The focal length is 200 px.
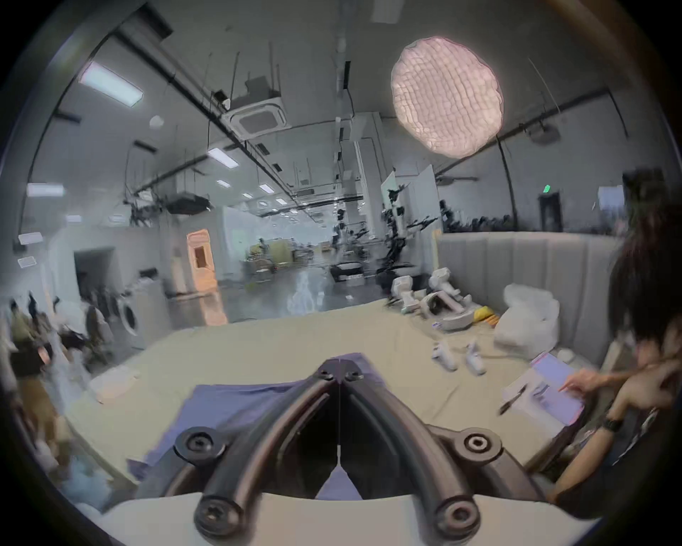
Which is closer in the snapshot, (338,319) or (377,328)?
(377,328)

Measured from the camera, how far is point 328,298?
3.362m

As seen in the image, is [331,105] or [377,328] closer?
[377,328]

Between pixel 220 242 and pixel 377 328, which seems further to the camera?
pixel 220 242

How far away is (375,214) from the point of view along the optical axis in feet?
19.588

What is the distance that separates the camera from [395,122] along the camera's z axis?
5.981 meters

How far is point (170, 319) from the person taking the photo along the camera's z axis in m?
2.175

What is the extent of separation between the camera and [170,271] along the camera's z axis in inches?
223.56

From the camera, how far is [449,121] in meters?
0.947

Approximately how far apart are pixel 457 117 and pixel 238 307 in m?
4.282

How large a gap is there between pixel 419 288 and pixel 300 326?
2260 mm

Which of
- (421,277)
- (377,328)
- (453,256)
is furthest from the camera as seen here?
(421,277)

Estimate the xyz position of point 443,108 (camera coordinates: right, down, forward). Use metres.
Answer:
(0.660, -1.060, 0.903)

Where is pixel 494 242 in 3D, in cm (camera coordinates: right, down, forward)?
(65.2, -13.2, 68.8)

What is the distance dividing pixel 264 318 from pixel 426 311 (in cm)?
255.4

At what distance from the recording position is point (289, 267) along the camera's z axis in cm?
726.9

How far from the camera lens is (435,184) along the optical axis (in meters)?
2.458

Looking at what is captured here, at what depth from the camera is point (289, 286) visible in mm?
4906

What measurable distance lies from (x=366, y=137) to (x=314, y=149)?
93.44 inches

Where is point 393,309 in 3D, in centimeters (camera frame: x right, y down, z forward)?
(29.1, 20.0, 108.4)

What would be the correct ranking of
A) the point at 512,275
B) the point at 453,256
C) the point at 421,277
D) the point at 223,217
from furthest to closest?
the point at 223,217 → the point at 421,277 → the point at 453,256 → the point at 512,275

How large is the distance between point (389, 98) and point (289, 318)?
682.2 cm

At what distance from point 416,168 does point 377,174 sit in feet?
7.452
